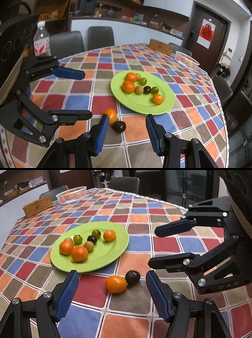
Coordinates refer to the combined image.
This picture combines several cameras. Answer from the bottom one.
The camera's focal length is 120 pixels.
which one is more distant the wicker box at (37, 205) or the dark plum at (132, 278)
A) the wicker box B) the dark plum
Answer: A
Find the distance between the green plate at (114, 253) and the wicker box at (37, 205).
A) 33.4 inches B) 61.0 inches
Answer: A
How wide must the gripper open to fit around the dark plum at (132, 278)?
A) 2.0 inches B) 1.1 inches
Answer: B
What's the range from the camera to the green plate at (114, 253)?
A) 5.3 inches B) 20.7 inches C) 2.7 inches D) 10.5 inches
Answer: D
